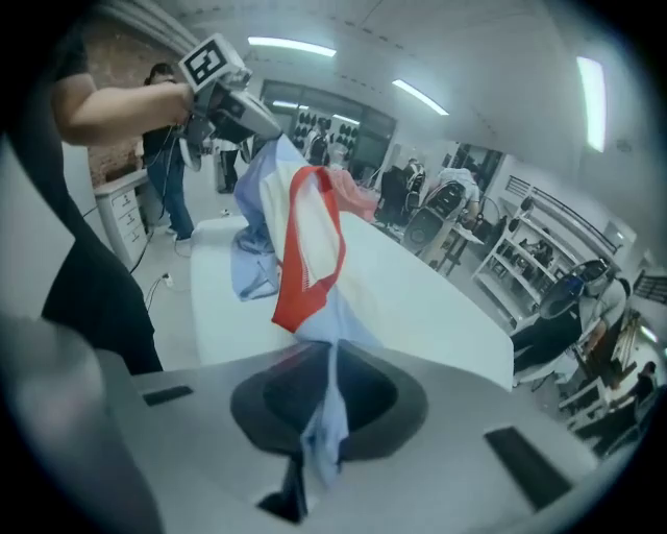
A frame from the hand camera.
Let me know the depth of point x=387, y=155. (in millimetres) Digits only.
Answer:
3598
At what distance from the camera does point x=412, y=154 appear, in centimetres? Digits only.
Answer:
316
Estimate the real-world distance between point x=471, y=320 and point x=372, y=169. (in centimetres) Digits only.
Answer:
452
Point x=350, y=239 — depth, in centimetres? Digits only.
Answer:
47
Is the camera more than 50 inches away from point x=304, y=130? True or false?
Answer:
true
